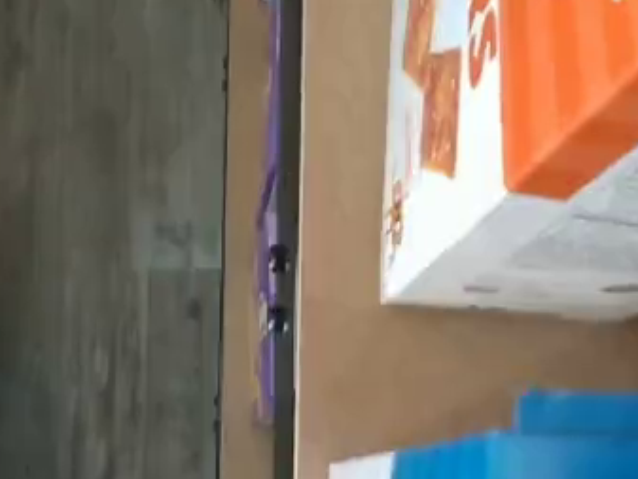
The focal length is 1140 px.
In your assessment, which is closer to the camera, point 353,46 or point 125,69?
point 353,46

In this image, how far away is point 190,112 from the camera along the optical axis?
3.569 feet

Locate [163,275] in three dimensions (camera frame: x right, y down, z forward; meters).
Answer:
(-0.141, 0.033, 1.052)

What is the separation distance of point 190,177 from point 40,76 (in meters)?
0.16

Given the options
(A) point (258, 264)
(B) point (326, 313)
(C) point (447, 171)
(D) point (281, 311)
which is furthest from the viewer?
(A) point (258, 264)

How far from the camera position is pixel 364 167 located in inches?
13.19

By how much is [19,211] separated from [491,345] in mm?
790

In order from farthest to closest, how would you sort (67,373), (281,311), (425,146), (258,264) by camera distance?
(67,373) → (258,264) → (281,311) → (425,146)

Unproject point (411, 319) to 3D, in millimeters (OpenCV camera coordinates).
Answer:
(27, 23, 326)

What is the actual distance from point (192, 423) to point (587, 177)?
0.87 metres

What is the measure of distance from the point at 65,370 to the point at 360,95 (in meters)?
0.74

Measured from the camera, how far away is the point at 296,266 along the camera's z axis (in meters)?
0.34

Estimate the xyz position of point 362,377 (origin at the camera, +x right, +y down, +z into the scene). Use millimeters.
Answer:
(12, 39, 321)

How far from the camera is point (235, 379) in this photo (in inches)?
38.10

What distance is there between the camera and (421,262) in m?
0.27

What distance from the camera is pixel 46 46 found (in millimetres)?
1085

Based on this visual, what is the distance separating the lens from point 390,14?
34.5cm

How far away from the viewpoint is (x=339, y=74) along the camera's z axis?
1.115 feet

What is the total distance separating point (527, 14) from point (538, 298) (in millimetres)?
117

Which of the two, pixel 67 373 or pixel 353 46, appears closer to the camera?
pixel 353 46

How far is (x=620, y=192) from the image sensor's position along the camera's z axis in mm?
192
